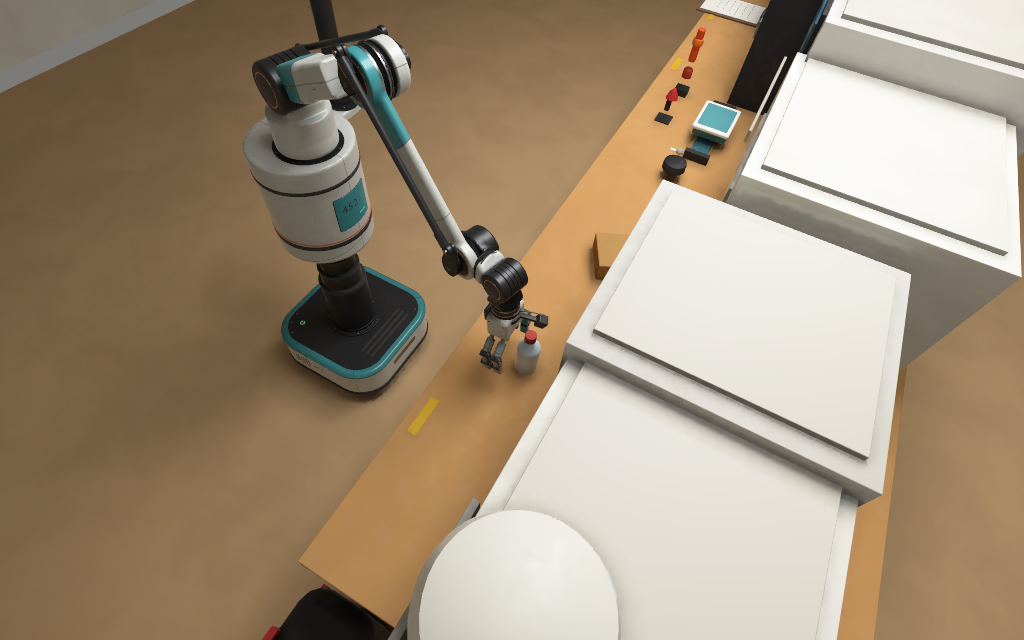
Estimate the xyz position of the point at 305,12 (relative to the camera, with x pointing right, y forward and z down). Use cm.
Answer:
(-148.8, 383.1, -221.5)

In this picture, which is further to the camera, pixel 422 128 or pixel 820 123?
pixel 422 128

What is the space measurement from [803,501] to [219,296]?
2357 millimetres

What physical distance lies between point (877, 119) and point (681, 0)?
12.402 ft

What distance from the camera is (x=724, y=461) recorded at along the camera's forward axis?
2.615 feet

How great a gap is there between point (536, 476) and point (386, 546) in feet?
1.553

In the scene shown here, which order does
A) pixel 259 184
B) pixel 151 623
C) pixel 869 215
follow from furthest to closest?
1. pixel 151 623
2. pixel 259 184
3. pixel 869 215

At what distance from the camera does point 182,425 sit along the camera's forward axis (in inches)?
78.57

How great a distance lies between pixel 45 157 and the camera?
2.797 m

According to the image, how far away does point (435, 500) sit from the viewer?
3.688 feet

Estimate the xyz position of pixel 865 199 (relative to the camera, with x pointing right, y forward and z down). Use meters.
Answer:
(0.694, 1.044, -0.236)

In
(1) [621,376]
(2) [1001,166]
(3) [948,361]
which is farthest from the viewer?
(3) [948,361]

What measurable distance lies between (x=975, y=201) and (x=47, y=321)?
122.10 inches

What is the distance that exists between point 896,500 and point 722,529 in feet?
5.698

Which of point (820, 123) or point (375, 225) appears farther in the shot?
point (375, 225)

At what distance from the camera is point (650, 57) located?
3.746 meters

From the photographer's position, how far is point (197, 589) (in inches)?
66.42

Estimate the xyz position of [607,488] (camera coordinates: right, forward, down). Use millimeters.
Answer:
(137, 763, 242)

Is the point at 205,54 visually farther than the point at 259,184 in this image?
Yes

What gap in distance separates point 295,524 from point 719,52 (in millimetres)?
2509

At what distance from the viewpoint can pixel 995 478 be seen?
6.763 ft

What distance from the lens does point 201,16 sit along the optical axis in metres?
3.715

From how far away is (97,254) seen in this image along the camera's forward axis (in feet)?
8.015
